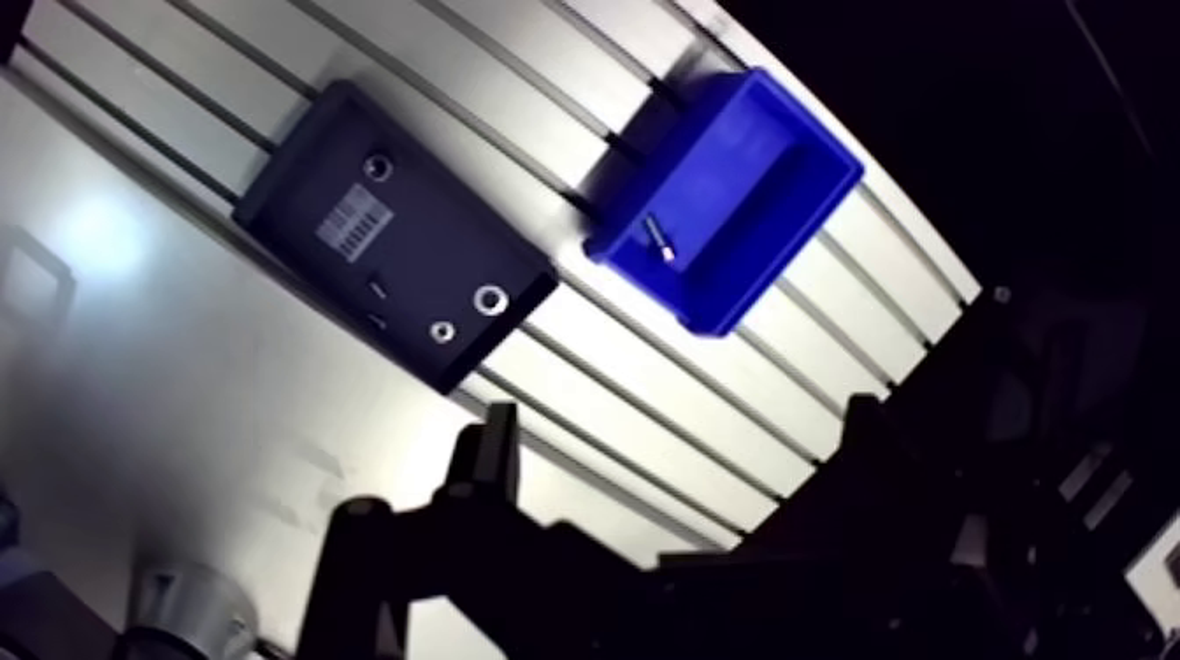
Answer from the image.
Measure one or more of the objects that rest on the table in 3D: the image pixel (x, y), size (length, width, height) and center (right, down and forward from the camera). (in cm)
1. blue plastic bin: [747, 174], [16.6, 11.2, 7.4], [8.8, -9.0, 44.5] cm
2. black plastic tray: [418, 265], [21.0, 13.5, 2.4], [-14.0, -5.8, 45.7] cm

